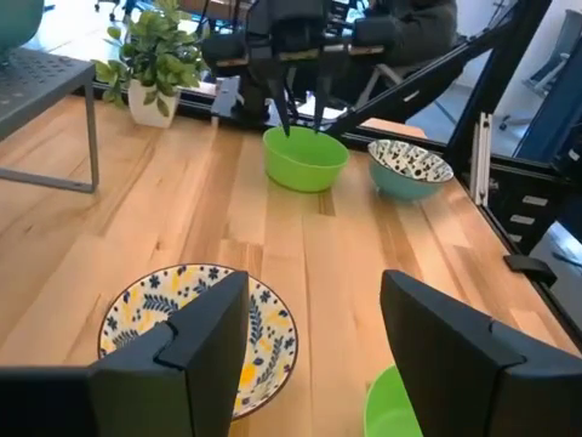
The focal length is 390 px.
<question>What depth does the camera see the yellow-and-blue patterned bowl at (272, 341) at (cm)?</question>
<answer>Its depth is about 27.1 centimetres.</answer>
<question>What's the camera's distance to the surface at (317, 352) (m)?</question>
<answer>The camera is 0.316 metres from the surface at (317, 352).</answer>
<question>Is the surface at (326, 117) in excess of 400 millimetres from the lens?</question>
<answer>yes</answer>
